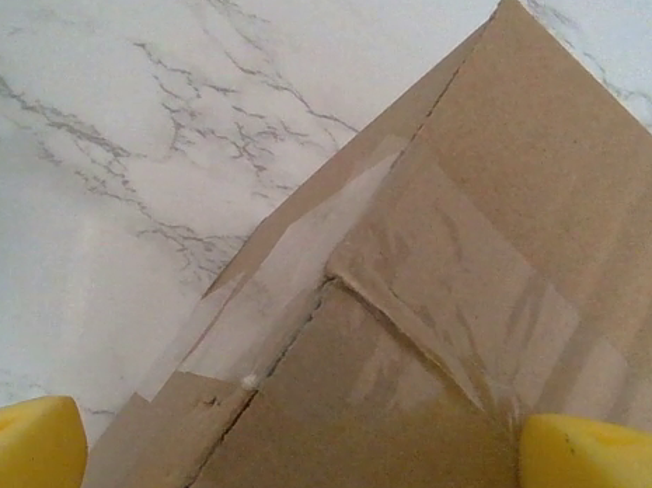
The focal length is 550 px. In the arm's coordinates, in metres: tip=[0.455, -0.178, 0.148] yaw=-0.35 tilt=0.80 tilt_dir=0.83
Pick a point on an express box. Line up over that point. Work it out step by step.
Express box: pixel (453, 393)
Where the gripper would land: (302, 433)
Error right in the image ≈ 0.021 m
Error up in the image ≈ 0.008 m
Image right, in the arm's axes = (cos(yaw), sin(yaw)) = (cos(-0.35), sin(-0.35)) = (0.939, -0.343)
Image up, in the arm's axes = (-sin(yaw), cos(yaw)) = (0.343, 0.939)
Move = error right * image right + error up * image up = 0.021 * (0.939, -0.343) + 0.008 * (0.343, 0.939) = (0.022, 0.000) m
Goal = tip + move = (0.455, -0.178) + (0.022, 0.000) = (0.477, -0.178) m
Distance to move = sqrt(0.022^2 + 0.000^2) = 0.022 m
Lined up to begin with (within 0.02 m)? 0.022 >= 0.02, so no
